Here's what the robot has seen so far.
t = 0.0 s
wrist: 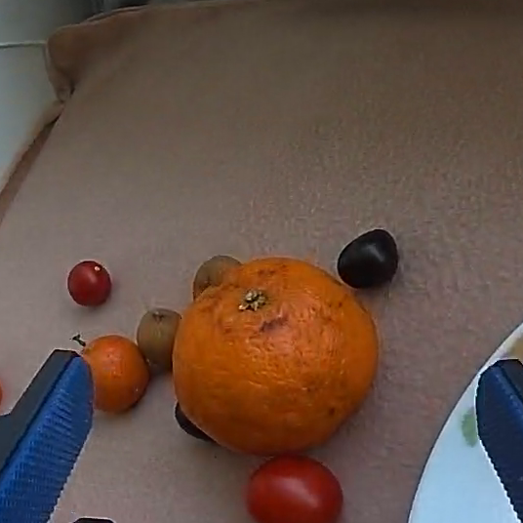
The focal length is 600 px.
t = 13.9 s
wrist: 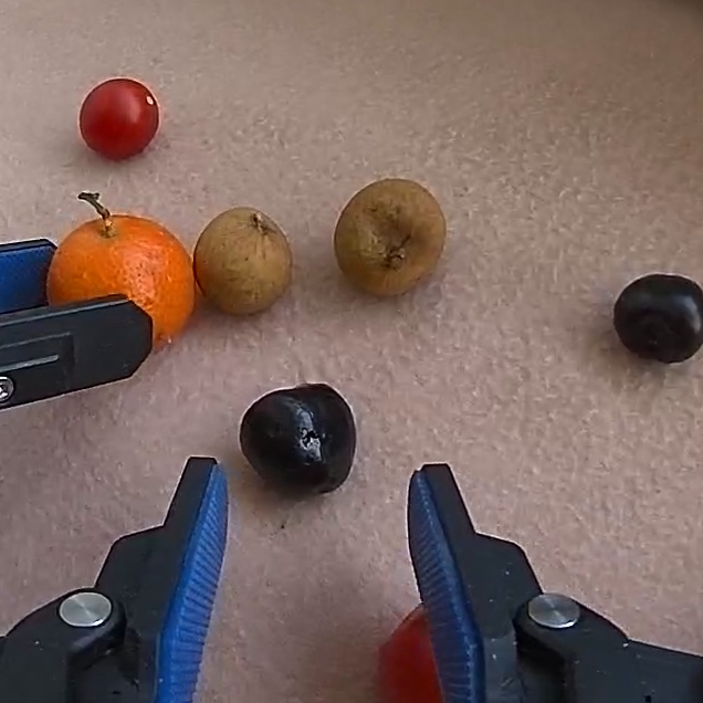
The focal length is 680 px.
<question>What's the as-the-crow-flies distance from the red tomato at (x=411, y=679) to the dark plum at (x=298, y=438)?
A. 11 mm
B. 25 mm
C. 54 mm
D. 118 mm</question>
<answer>C</answer>
